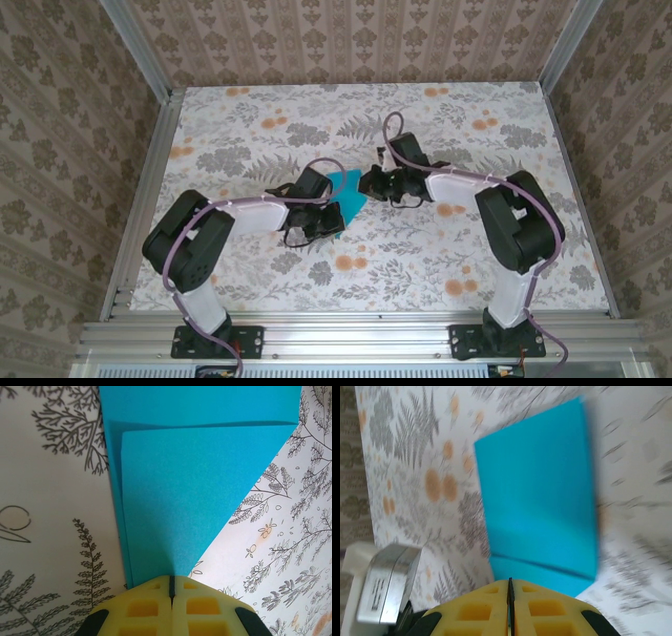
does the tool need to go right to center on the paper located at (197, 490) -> Yes.
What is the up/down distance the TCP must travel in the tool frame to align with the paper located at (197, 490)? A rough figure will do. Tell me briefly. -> Moving 4 centimetres up aligns it.
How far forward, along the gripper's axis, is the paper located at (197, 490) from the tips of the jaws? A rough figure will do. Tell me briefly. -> Approx. 1 centimetre.
